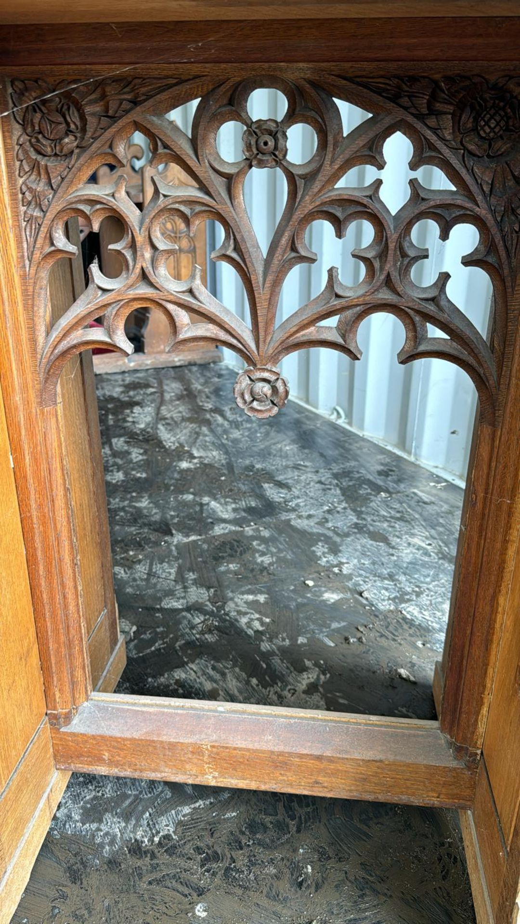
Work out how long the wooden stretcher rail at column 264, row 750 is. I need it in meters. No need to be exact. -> 0.6
